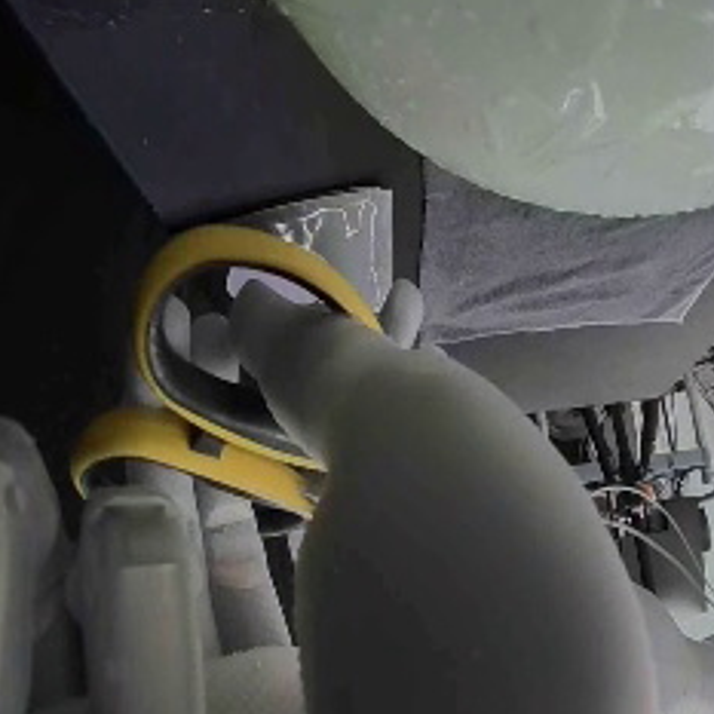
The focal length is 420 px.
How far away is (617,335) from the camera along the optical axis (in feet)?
1.368

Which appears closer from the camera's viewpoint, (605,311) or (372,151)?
(372,151)

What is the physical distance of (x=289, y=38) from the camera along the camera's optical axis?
0.602 feet

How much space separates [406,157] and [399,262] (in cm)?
8.7

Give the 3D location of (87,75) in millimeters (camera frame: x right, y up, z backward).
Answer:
(-133, 125, -172)

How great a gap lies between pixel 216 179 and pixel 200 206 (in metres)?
0.022

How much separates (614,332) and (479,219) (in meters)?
0.234

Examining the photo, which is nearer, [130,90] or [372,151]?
[130,90]

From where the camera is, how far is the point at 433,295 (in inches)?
14.22

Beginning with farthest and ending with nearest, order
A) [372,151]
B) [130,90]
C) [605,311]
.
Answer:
1. [605,311]
2. [372,151]
3. [130,90]

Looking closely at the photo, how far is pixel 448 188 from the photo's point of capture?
0.269m

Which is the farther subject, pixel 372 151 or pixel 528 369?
pixel 528 369

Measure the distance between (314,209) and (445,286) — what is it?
0.136 meters

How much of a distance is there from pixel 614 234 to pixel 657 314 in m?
0.141

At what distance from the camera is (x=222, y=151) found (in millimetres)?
227

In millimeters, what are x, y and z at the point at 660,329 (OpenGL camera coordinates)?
(339, 37, -403)

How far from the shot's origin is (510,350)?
0.440 metres

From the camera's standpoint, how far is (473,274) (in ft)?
1.111

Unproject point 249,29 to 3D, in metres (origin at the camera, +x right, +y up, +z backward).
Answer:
(-0.047, 0.129, -0.177)

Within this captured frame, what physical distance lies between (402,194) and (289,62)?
10.7 cm

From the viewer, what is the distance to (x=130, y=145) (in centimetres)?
21.1

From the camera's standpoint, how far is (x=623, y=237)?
0.994 feet

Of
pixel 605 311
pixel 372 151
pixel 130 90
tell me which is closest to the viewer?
pixel 130 90
